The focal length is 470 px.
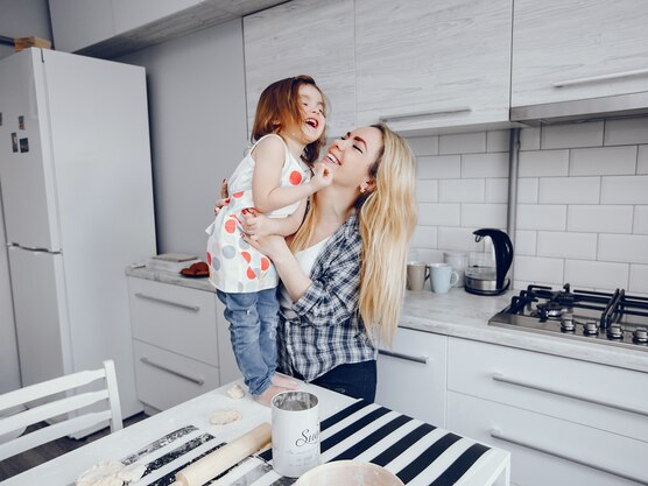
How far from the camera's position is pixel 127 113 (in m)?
2.68

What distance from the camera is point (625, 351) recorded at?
49.7 inches

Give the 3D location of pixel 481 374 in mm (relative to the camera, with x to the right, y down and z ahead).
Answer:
(498, 416, 1487)

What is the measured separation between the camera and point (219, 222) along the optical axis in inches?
48.5

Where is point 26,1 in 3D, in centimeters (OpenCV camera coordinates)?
(-186, -150, 284)

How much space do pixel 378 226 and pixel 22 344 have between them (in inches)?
104

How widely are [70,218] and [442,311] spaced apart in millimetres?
1950

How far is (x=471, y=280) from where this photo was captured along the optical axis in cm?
191

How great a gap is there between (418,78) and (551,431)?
1.26 meters

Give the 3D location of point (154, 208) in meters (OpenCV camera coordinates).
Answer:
(-1.10, -0.23, 2.98)

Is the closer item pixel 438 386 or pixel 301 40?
pixel 438 386

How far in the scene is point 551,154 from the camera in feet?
6.04

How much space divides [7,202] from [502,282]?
272 centimetres

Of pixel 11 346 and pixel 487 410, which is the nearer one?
pixel 487 410

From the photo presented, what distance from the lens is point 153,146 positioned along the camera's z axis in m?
2.99

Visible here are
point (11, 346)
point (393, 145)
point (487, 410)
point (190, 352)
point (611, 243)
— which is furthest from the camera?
point (11, 346)

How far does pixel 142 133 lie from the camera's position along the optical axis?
2.77 meters

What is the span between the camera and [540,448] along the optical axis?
1.40 metres

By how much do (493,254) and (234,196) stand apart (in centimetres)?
119

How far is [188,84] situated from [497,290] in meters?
2.06

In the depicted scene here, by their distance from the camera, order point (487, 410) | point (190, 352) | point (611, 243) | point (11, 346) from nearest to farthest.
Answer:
point (487, 410) < point (611, 243) < point (190, 352) < point (11, 346)

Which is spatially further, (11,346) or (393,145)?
(11,346)

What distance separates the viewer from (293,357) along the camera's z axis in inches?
49.4
